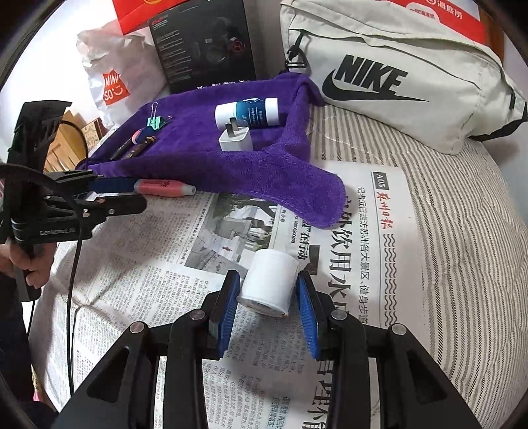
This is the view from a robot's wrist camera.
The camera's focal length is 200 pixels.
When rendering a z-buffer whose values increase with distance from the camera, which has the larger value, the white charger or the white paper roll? The white charger.
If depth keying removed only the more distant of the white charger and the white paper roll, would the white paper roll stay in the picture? Yes.
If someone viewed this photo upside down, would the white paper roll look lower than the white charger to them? No.
